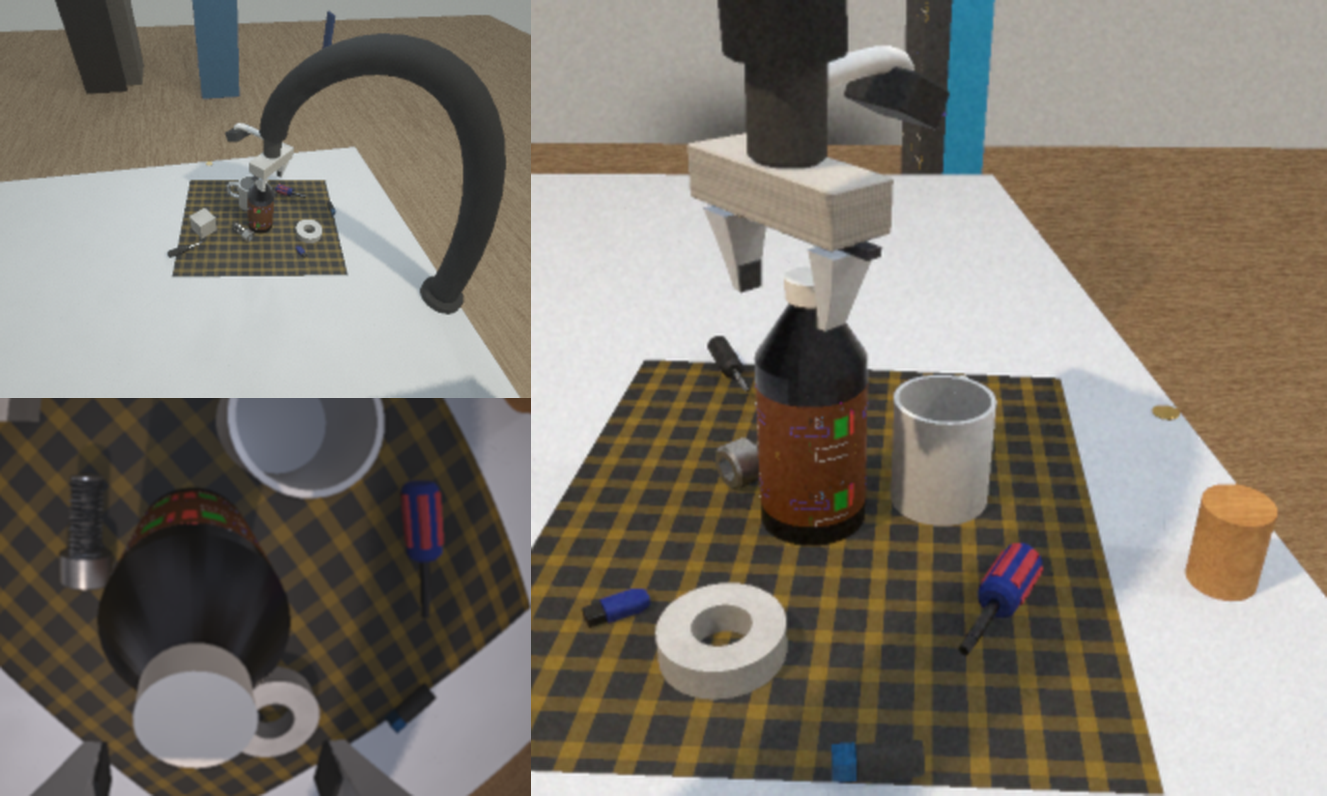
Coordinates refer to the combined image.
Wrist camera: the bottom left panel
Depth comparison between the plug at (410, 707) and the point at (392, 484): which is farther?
The plug at (410, 707)
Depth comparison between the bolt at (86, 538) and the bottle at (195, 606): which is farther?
The bolt
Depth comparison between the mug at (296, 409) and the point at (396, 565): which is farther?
The point at (396, 565)
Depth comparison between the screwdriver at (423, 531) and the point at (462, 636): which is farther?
The point at (462, 636)
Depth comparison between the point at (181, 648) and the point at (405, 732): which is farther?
The point at (405, 732)
